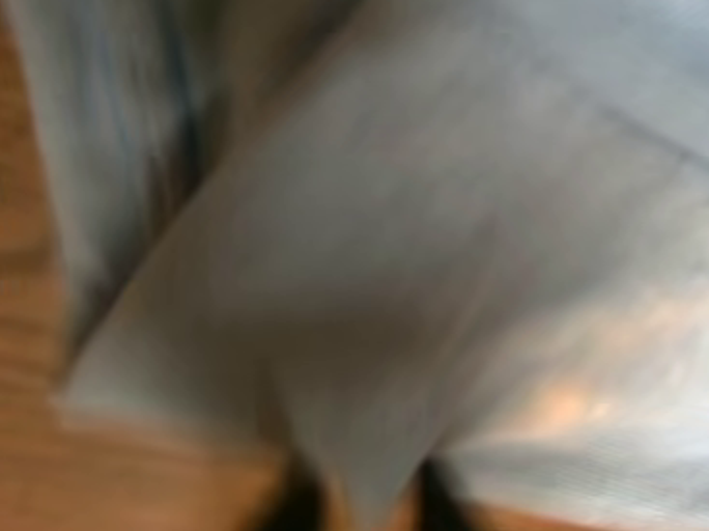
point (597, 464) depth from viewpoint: 11.8 cm
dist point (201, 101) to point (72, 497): 10.0 cm
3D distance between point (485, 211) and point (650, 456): 6.5 cm
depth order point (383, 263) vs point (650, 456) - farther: point (650, 456)
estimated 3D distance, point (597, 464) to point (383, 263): 6.2 cm
